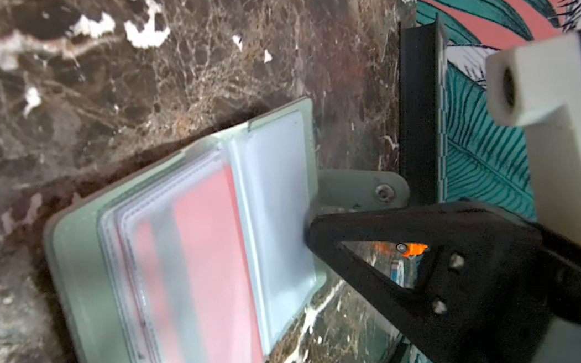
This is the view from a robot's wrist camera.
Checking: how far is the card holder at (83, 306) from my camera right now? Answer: 82 mm
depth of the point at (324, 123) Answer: 270 mm
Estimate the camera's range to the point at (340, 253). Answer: 205 mm
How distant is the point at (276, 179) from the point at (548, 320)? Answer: 108 mm
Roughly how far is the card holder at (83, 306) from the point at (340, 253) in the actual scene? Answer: 144 mm
